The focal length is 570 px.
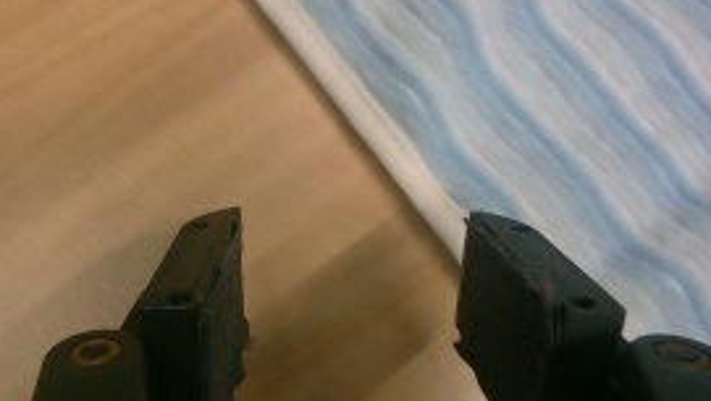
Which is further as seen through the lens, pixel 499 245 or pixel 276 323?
pixel 276 323

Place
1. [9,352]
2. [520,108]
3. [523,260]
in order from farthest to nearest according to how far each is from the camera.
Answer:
[520,108]
[9,352]
[523,260]

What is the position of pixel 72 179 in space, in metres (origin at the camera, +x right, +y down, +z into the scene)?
(-0.062, -0.005, 0.119)

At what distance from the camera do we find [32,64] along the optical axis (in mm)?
125

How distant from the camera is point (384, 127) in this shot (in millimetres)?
132

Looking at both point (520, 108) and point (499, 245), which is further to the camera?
point (520, 108)

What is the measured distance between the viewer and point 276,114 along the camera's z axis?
0.427 feet

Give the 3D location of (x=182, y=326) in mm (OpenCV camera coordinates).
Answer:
(-22, 16, 70)

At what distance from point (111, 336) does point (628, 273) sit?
110 millimetres

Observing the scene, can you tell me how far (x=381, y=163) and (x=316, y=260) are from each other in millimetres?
27

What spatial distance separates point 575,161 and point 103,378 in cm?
11.3

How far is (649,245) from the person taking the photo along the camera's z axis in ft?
0.438

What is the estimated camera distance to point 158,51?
13.0 centimetres

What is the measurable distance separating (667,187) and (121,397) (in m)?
0.128

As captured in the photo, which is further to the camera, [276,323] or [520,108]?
[520,108]

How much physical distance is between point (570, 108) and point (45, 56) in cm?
12.2

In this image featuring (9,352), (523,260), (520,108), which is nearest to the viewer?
(523,260)

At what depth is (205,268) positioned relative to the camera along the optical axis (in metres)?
0.080

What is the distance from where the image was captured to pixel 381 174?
130 mm

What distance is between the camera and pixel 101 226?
11.7cm

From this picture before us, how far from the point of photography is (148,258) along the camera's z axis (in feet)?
0.384

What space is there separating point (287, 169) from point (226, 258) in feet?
0.144

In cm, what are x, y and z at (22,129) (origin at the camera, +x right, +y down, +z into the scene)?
(-7.4, -1.6, 12.1)
